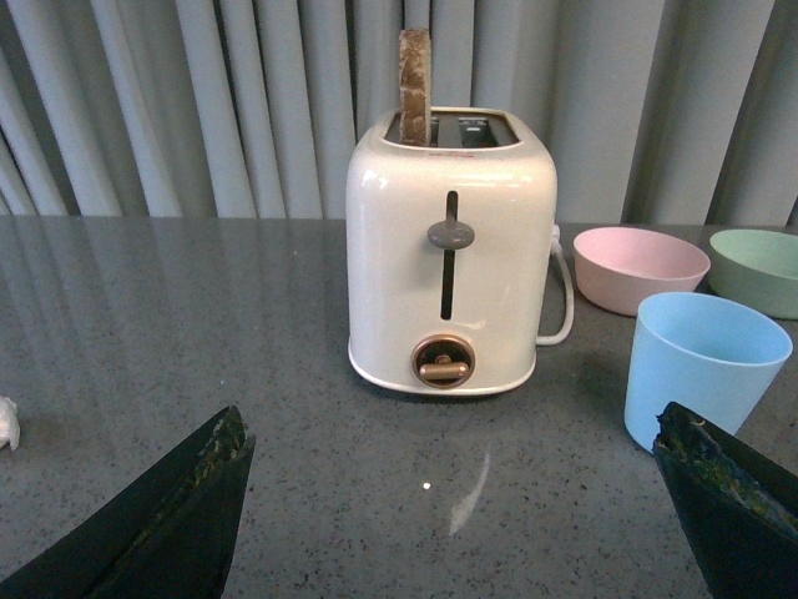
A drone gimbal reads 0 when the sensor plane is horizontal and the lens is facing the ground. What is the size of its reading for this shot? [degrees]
62
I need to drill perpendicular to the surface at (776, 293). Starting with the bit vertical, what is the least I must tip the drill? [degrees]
81
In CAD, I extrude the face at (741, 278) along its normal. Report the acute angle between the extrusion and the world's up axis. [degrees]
79
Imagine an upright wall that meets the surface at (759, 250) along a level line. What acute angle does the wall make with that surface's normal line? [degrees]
60
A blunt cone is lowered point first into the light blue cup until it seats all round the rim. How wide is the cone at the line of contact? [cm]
7.3
